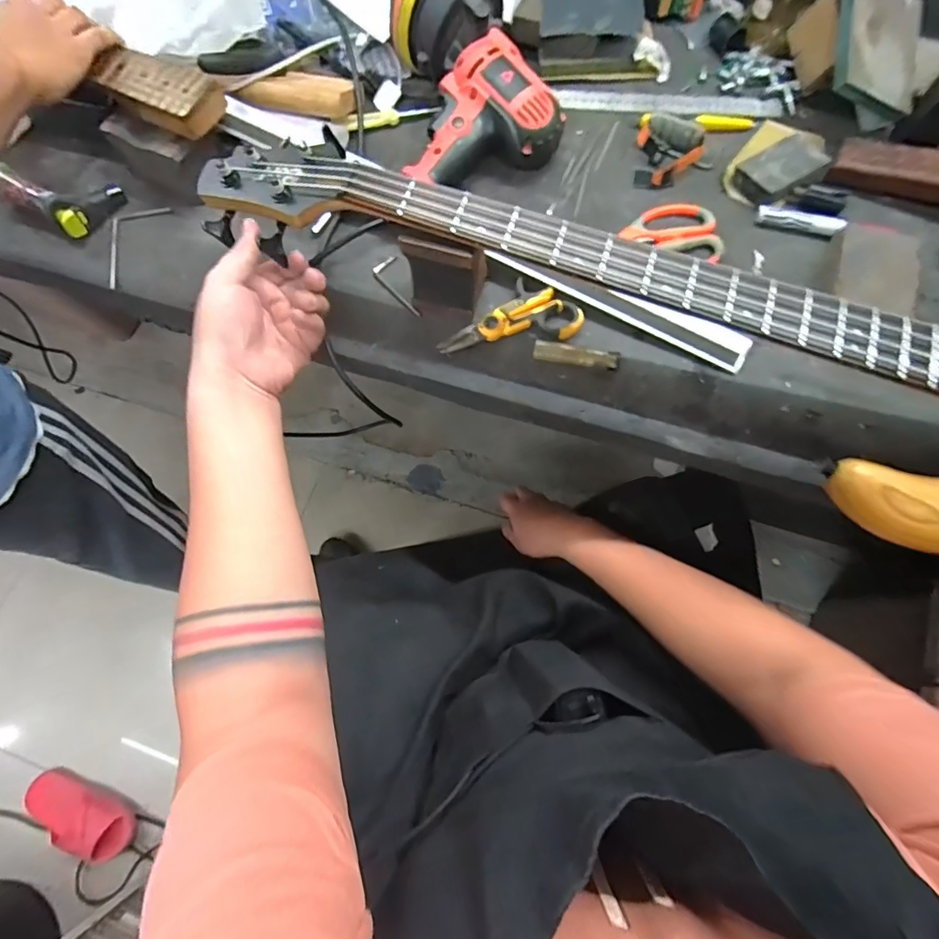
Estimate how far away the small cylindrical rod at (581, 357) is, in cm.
43.8
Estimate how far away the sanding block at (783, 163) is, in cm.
49.7
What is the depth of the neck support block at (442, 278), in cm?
42.6
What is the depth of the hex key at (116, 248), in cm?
50.3
